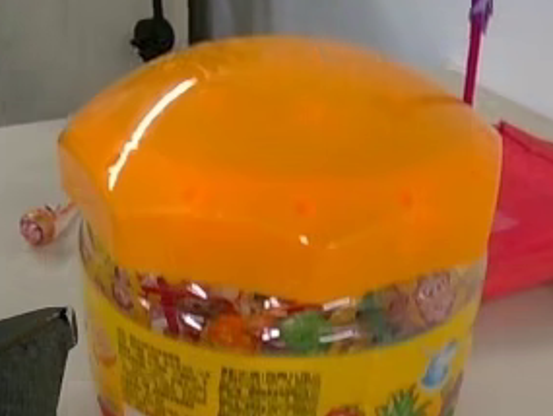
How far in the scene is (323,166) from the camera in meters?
0.210

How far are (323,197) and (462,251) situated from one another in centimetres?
4.8

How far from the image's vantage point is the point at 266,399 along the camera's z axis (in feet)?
0.748

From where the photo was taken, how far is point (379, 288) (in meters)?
0.214

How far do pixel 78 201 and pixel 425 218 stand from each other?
0.108 meters

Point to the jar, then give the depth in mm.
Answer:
(278, 329), 216 mm

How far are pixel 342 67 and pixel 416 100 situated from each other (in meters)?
0.028

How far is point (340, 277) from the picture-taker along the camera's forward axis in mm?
208

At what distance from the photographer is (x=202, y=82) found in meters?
0.239

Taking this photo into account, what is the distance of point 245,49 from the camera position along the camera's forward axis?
267mm

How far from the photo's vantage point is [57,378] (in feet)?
0.305

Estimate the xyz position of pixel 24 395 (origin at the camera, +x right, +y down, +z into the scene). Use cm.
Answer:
(-2.7, 2.0, 8.2)

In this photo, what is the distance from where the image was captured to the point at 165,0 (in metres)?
1.318

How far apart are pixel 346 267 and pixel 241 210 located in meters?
0.032

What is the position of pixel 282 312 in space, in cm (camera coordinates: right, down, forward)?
(0.2, 2.9, 21.3)
